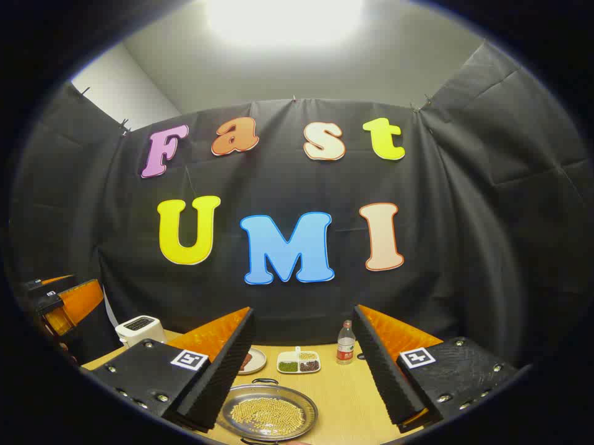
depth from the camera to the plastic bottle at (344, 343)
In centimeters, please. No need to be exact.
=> about 53 centimetres
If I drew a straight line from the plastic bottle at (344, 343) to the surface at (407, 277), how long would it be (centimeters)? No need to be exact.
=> about 40 centimetres
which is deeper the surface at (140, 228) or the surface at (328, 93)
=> the surface at (328, 93)
